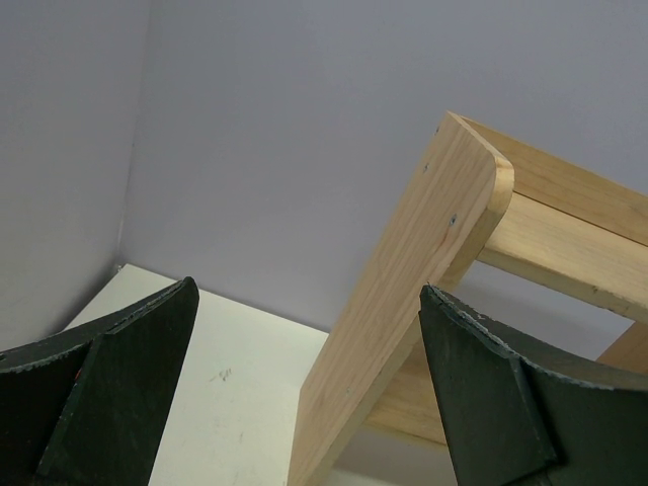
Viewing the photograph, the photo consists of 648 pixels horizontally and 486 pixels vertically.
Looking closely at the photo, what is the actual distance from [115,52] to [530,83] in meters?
0.559

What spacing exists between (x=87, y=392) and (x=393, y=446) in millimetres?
640

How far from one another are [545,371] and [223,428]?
1.852 ft

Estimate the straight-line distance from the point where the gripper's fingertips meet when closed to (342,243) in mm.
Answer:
556

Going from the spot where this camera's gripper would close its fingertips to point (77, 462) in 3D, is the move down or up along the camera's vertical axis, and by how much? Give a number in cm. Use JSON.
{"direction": "down", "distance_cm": 2.6}

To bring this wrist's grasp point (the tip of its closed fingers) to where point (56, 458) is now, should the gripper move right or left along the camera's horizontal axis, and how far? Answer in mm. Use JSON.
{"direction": "left", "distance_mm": 43}

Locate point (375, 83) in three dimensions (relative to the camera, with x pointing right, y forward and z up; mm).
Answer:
(76, 571, 234)

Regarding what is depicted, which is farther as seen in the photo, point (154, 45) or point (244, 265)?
point (244, 265)

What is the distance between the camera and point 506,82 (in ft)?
1.821

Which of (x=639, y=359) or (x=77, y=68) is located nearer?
(x=77, y=68)

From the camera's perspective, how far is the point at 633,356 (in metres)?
0.533

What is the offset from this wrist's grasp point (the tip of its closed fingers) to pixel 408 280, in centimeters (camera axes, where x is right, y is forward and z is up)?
(8.3, 20.8, -1.4)

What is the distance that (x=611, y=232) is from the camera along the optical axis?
18.37 inches

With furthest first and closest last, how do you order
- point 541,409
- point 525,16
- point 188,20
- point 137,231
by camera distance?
1. point 137,231
2. point 188,20
3. point 525,16
4. point 541,409

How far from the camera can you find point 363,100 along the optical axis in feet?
1.915

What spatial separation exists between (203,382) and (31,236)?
0.305 metres

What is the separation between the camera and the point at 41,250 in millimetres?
487

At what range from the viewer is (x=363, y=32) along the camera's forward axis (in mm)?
539

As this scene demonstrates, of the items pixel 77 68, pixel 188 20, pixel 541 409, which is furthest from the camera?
pixel 188 20

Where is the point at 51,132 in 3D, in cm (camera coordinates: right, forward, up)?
(-29.6, 42.8, 12.4)

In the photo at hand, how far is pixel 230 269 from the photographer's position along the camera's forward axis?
0.749m

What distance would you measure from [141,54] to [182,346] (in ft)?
1.870

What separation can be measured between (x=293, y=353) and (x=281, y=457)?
0.193 metres

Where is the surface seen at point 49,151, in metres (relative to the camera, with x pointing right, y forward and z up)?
(-0.304, 0.435, 0.105)

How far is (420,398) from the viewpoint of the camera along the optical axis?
1.426 feet

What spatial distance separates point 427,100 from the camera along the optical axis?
57.7 centimetres

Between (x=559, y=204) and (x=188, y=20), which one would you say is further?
(x=188, y=20)
